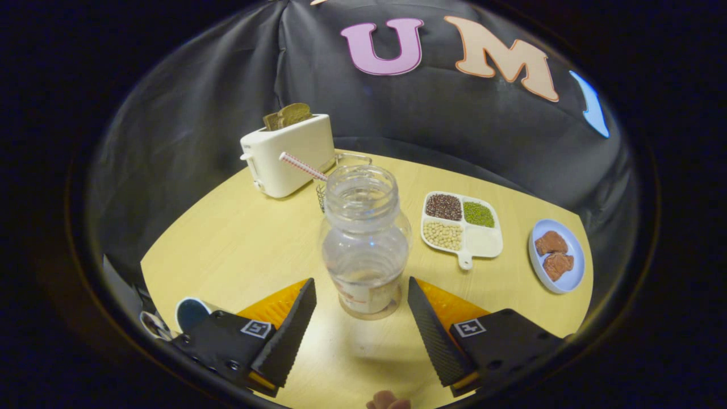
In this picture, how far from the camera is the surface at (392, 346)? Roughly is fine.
17 cm.
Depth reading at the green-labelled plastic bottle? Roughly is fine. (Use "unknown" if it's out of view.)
unknown
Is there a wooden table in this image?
Yes.
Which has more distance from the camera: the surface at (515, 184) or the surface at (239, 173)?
The surface at (239, 173).
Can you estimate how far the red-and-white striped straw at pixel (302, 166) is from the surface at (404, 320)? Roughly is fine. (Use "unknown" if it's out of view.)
28 cm.
